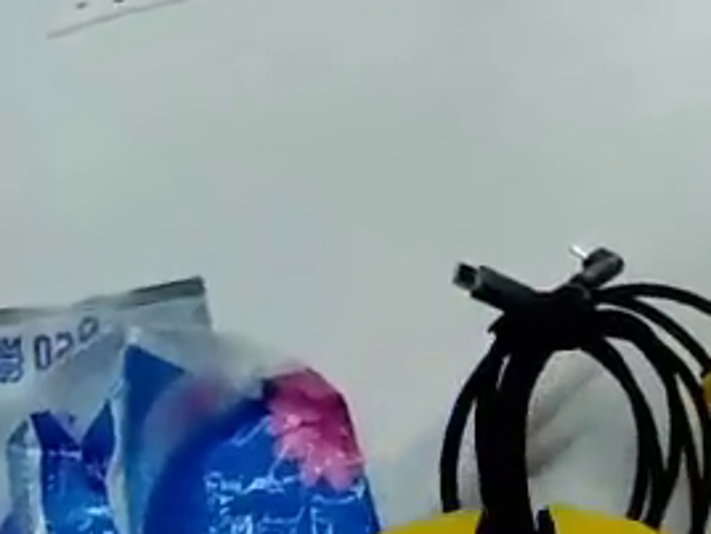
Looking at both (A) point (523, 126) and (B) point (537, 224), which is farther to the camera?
(A) point (523, 126)

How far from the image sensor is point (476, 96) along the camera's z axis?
320 mm

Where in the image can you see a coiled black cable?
(561, 314)

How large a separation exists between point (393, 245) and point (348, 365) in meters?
0.061

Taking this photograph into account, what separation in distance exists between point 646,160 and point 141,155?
0.281 m

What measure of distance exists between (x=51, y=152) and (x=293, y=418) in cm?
20.5

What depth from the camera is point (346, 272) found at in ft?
0.744

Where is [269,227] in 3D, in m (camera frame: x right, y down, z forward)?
(-0.038, -0.017, 0.240)

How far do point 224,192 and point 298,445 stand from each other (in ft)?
0.435

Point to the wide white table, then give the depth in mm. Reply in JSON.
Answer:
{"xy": [391, 81], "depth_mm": 322}

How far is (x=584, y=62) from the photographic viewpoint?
1.216ft

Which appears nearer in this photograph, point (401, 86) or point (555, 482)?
point (555, 482)

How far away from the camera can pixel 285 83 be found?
31.3 cm

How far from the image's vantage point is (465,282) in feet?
0.526

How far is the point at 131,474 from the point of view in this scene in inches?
5.14

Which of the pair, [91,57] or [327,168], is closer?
[327,168]

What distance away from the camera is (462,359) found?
20.3 centimetres

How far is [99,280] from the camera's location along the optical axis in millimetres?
216

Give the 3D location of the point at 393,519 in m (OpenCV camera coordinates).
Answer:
(0.008, 0.078, 0.163)
